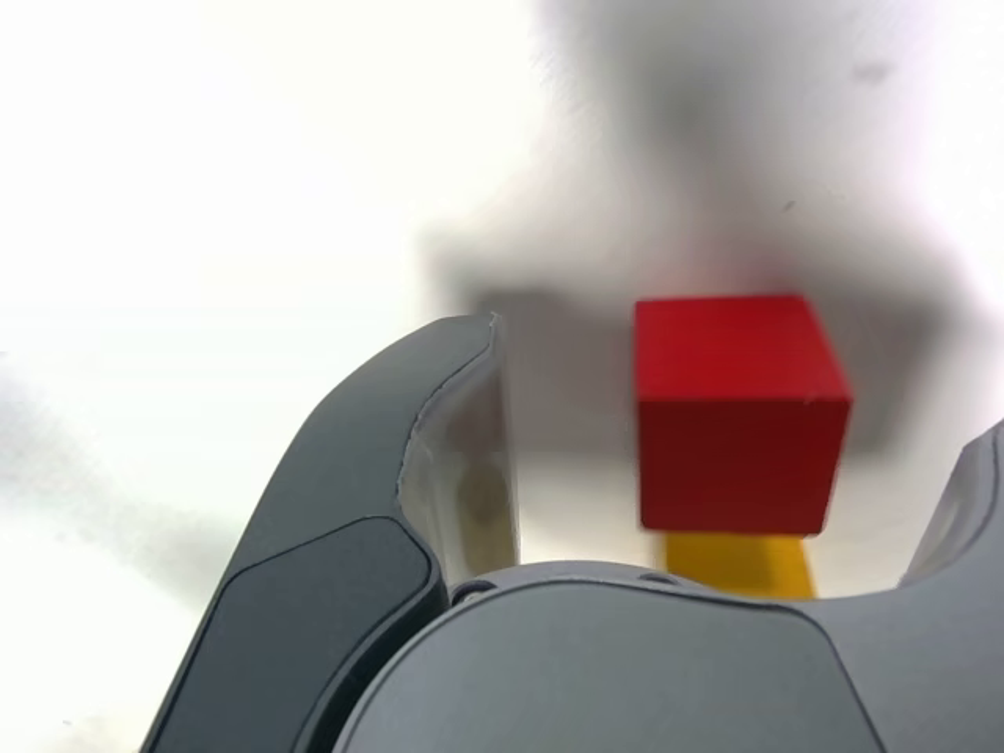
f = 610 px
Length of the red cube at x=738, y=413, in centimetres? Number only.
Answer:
5.4
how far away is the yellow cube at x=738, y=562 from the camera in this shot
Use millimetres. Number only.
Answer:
174
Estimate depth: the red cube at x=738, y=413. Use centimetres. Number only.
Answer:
11.6
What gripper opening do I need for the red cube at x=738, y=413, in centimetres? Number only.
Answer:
3.9
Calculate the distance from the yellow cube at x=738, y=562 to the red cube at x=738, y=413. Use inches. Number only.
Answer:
3.0
